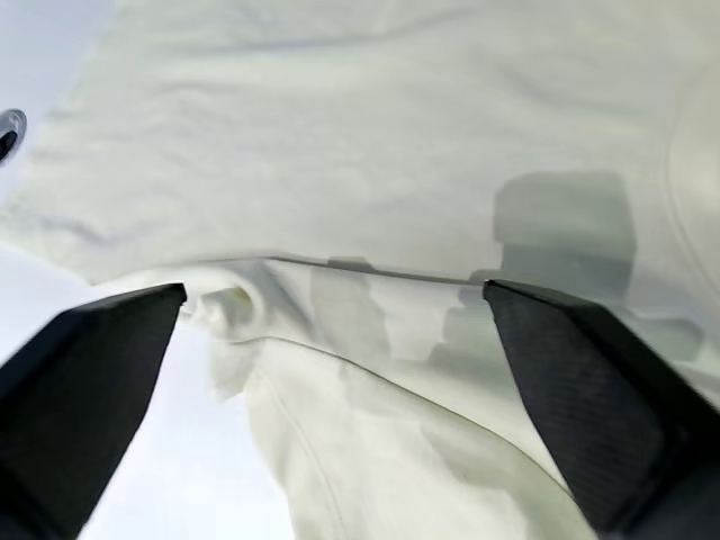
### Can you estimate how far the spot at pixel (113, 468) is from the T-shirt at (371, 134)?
19.6 centimetres

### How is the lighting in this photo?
The lighting is bright, and it casts soft grey shadows of the gripper on the pale surface below.

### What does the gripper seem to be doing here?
It seems to be handling or folding a garment laid on a white surface.

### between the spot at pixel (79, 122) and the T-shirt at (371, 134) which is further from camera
Looks like the spot at pixel (79, 122).

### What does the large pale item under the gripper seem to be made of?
It seems to be made of soft woven or knitted fabric.

